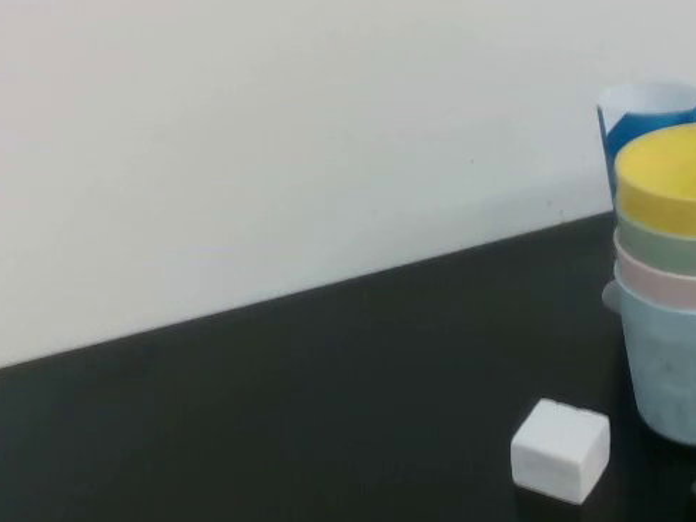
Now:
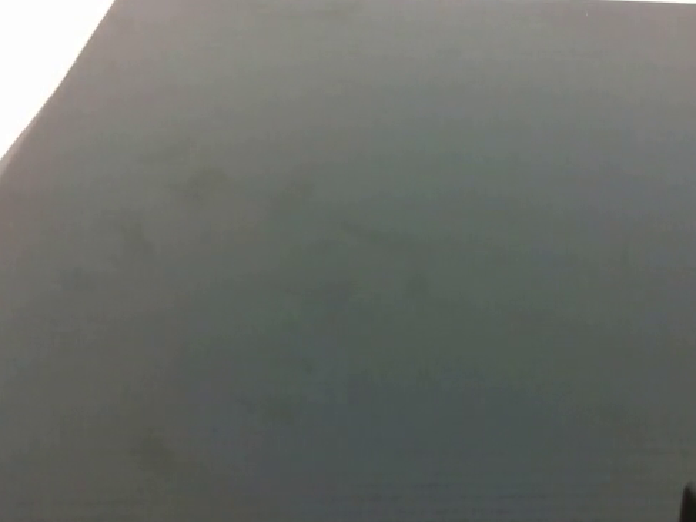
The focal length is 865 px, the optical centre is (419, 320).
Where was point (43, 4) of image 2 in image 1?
out of view
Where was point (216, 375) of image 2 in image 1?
out of view
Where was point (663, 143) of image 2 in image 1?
[456, 428]
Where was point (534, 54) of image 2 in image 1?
[325, 357]
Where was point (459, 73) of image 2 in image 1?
[261, 402]
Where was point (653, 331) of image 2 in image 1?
out of view
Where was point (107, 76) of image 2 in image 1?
out of view
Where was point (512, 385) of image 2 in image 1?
out of view
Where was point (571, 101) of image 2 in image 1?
[367, 404]
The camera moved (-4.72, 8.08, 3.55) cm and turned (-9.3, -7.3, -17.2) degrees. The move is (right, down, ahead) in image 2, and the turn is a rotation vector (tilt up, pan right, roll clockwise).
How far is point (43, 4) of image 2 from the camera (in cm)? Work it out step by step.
Same point in image 1: out of view, so can't triangulate
Depth ≈ 52.6 cm
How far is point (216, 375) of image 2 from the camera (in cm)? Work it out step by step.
Same point in image 1: out of view, so can't triangulate
Depth ≈ 27.4 cm
